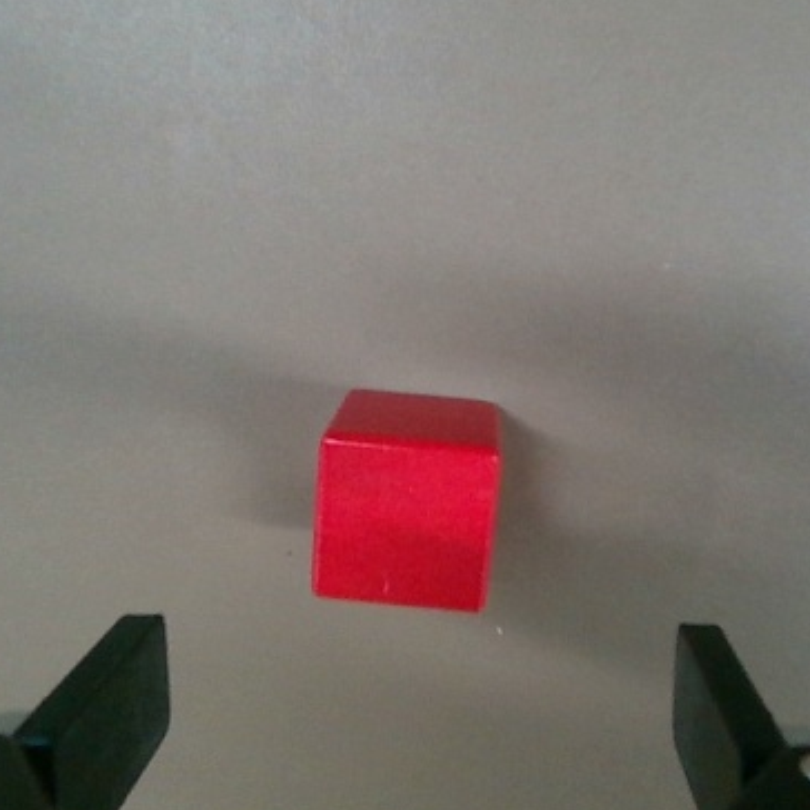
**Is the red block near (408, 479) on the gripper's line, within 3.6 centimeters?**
yes

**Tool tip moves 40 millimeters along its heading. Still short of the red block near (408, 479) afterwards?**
yes

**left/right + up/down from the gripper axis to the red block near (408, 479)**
0.8 centimeters left, 2.3 centimeters up

